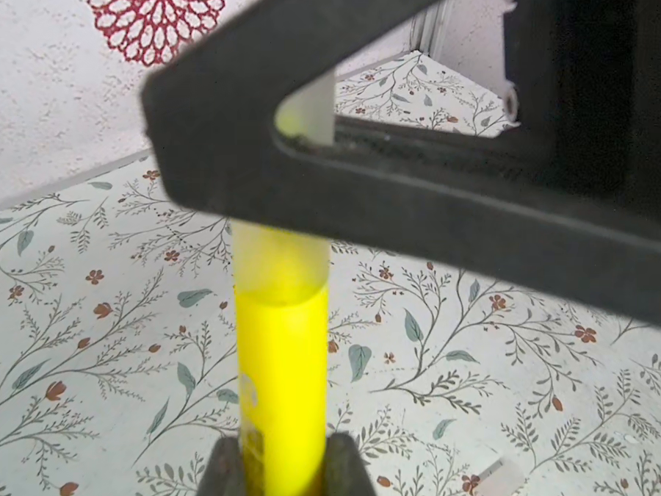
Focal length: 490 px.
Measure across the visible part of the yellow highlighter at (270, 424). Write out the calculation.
Actual size ≈ 1.4 cm
Endpoints: (241, 424), (324, 424)
Size in pixels = 324 − 241 = 83 px
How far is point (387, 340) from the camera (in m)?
0.434
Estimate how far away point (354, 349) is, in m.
0.427
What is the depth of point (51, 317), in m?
0.444
